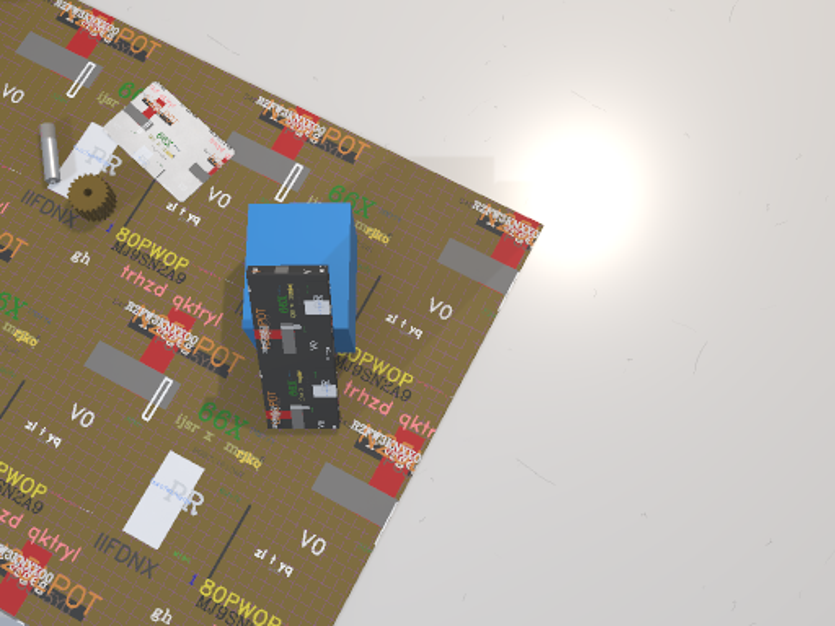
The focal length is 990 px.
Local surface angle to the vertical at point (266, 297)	36°
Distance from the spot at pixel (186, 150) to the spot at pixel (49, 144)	9.7 cm
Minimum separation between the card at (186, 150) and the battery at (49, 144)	3.3 cm
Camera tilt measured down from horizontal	74°
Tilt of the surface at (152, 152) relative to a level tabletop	0°
